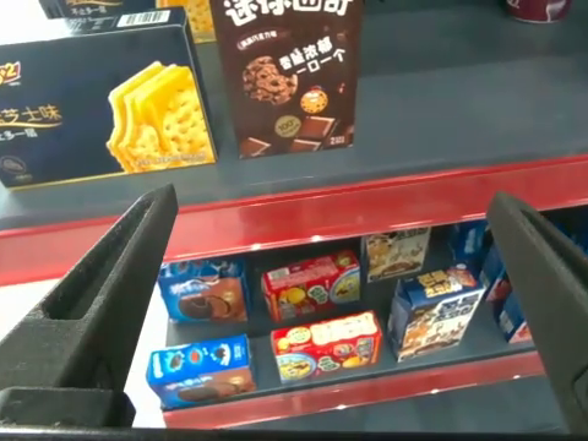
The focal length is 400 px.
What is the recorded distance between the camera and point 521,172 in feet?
0.978

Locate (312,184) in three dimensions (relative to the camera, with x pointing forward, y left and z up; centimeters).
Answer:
(29.5, -1.4, 2.6)

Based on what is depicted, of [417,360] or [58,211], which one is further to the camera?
[417,360]

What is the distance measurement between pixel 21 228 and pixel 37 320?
0.255 metres

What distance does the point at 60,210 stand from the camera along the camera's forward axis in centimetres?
28.5

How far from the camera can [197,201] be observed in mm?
287

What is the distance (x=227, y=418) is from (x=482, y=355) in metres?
0.395

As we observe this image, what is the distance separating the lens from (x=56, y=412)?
61 millimetres

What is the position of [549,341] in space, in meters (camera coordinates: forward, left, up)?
(0.093, -0.061, -0.029)

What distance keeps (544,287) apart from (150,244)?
100mm

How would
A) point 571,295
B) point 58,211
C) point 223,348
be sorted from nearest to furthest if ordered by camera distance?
point 571,295 < point 58,211 < point 223,348

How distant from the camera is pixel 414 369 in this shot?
1.934 feet

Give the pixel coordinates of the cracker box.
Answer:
(80, 104)

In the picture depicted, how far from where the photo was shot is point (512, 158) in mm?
301

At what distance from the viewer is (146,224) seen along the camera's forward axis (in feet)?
0.340

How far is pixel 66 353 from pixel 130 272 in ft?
0.085

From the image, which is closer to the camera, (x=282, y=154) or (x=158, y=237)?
(x=158, y=237)

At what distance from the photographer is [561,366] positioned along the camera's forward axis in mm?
89
